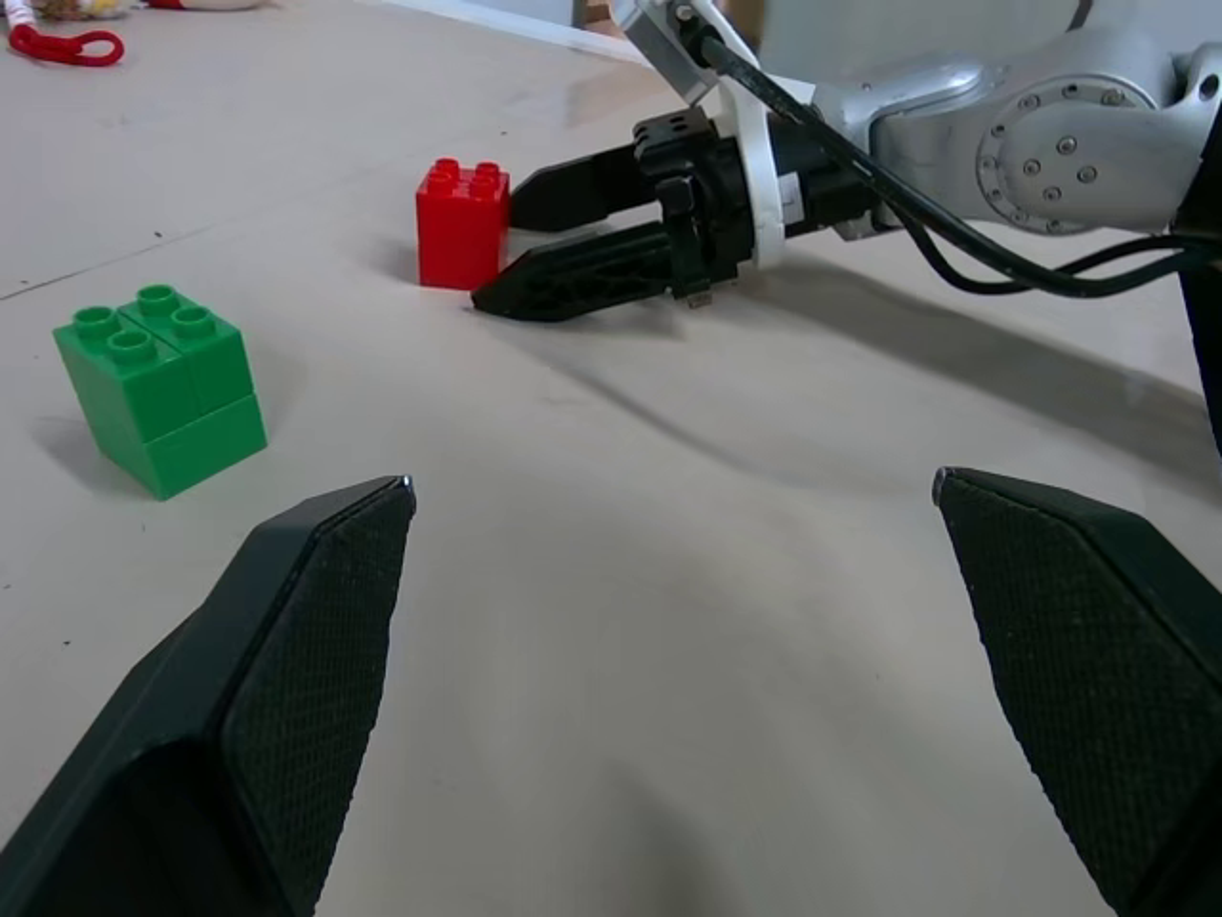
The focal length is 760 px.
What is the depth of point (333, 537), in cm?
7.6
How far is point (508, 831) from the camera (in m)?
0.139
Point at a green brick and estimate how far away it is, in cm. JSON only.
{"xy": [205, 339], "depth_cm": 18.5}
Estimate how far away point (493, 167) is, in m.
0.292
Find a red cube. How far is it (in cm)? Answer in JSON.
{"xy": [461, 201], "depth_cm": 27.4}
